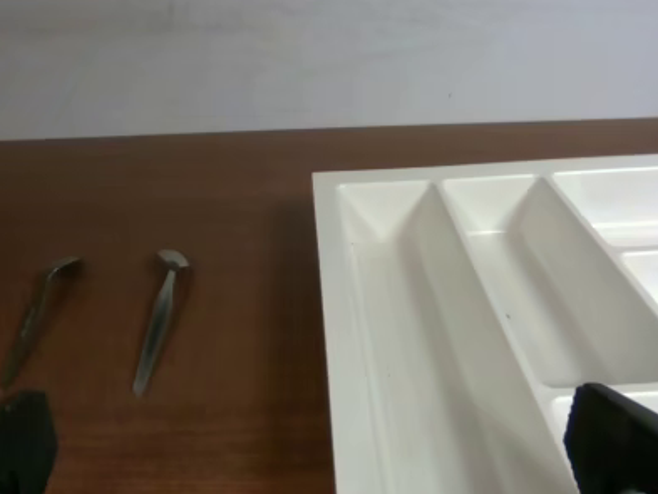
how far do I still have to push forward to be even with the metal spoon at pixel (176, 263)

28.5 cm

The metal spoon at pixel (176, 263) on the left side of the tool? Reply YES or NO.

YES

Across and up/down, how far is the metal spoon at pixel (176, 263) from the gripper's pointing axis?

left: 10.5 cm, then down: 13.5 cm

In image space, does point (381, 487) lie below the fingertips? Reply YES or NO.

YES

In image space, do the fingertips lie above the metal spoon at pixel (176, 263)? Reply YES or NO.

NO

